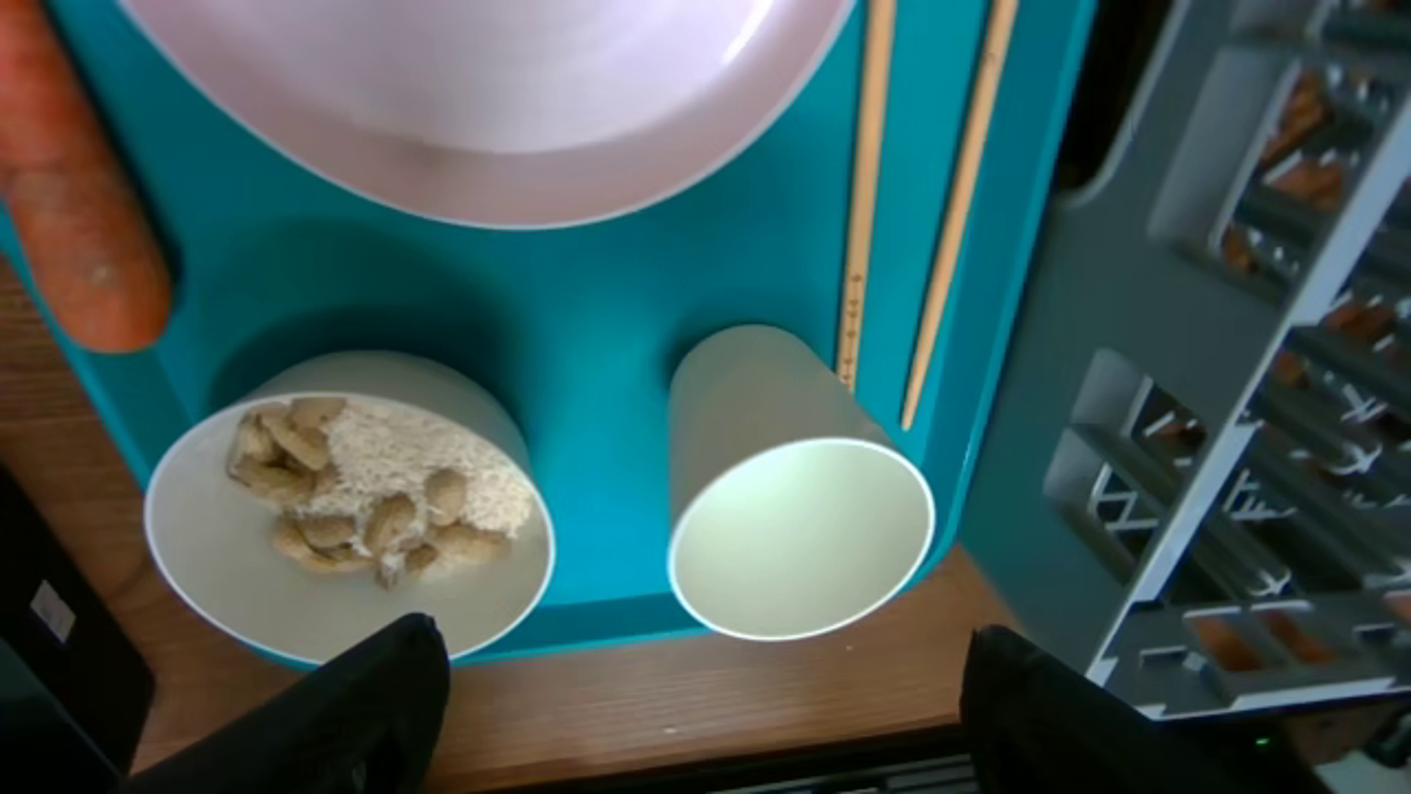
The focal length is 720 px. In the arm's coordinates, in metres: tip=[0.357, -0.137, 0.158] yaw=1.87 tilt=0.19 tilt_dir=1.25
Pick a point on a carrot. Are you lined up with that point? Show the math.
Carrot: pixel (67, 190)
Where the gripper would land: (626, 234)
Error right in the picture ≈ -0.141 m
Error up in the picture ≈ 0.026 m
Picture right, in the arm's axes = (cos(yaw), sin(yaw)) = (cos(1.87), sin(1.87)) = (-0.295, 0.956)
Picture up, in the arm's axes = (-sin(yaw), cos(yaw)) = (-0.956, -0.295)
Move = error right · picture right + error up · picture up = -0.141 · (-0.295, 0.956) + 0.026 · (-0.956, -0.295) = (0.017, -0.142) m
Goal = tip + move = (0.357, -0.137) + (0.017, -0.142) = (0.374, -0.279) m
Distance to move = √(0.017² + (-0.142)²) = 0.143 m
Lined up (within 0.02 m)? 0.143 ≥ 0.02, so no
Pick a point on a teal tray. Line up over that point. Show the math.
Teal tray: pixel (565, 312)
Where the gripper would land: (626, 234)
Error right in the picture ≈ -0.022 m
Error up in the picture ≈ -0.027 m
Picture right, in the arm's axes = (cos(yaw), sin(yaw)) = (cos(1.87), sin(1.87)) = (-0.295, 0.956)
Picture up, in the arm's axes = (-sin(yaw), cos(yaw)) = (-0.956, -0.295)
Move = error right · picture right + error up · picture up = -0.022 · (-0.295, 0.956) + (-0.027) · (-0.956, -0.295) = (0.032, -0.013) m
Goal = tip + move = (0.357, -0.137) + (0.032, -0.013) = (0.389, -0.150) m
Distance to move = √(0.032² + (-0.013)²) = 0.035 m
Lined up before moving (within 0.02 m)? 0.035 ≥ 0.02, so no
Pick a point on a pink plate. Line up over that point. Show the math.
Pink plate: pixel (508, 113)
Where the gripper would land: (626, 234)
Error right in the picture ≈ -0.032 m
Error up in the picture ≈ 0.039 m
Picture right, in the arm's axes = (cos(yaw), sin(yaw)) = (cos(1.87), sin(1.87)) = (-0.295, 0.956)
Picture up, in the arm's axes = (-sin(yaw), cos(yaw)) = (-0.956, -0.295)
Move = error right · picture right + error up · picture up = -0.032 · (-0.295, 0.956) + 0.039 · (-0.956, -0.295) = (-0.028, -0.042) m
Goal = tip + move = (0.357, -0.137) + (-0.028, -0.042) = (0.329, -0.179) m
Distance to move = √((-0.028)² + (-0.042)²) = 0.050 m
Lined up before moving (within 0.02 m)? 0.050 ≥ 0.02, so no
